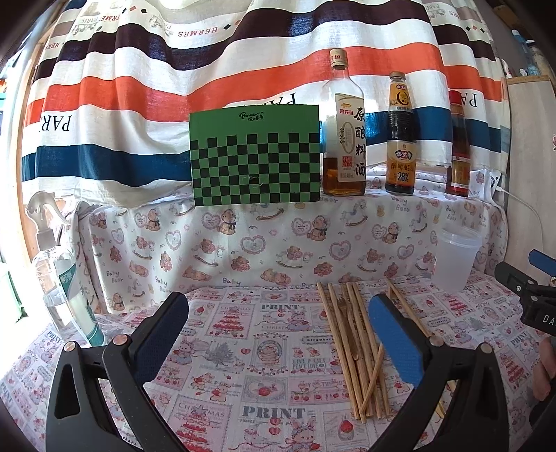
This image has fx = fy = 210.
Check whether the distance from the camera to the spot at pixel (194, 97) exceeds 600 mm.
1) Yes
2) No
2) No
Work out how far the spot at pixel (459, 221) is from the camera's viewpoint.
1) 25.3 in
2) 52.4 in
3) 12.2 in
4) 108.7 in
3) 12.2 in
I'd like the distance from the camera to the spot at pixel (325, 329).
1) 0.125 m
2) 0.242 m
2) 0.242 m
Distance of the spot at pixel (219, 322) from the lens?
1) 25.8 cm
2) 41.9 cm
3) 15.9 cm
1) 25.8 cm
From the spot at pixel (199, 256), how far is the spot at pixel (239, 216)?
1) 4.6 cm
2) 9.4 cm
2) 9.4 cm
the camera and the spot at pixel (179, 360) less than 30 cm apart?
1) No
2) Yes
2) Yes
